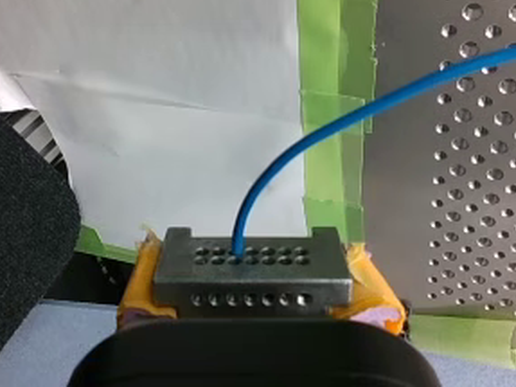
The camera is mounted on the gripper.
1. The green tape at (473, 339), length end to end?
7.4 cm.
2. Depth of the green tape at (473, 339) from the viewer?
41.2 cm.
